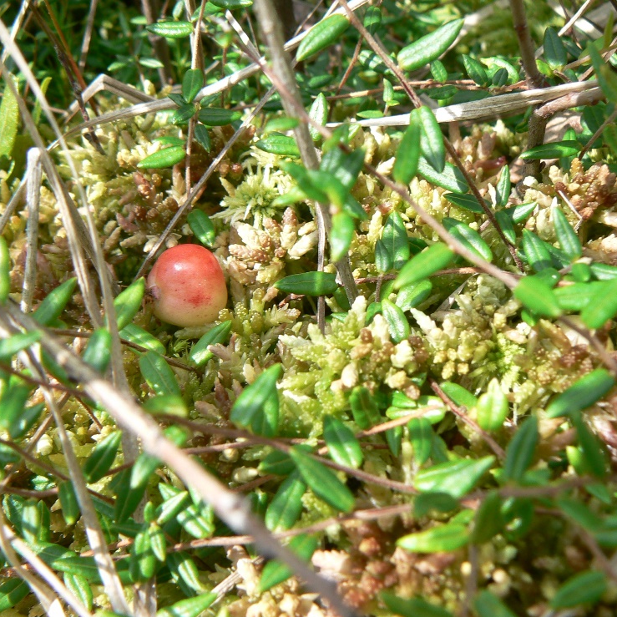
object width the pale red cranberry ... 1.1 centimeters
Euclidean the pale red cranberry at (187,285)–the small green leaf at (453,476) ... 4.8 centimeters
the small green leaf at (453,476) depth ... 8.4 centimeters
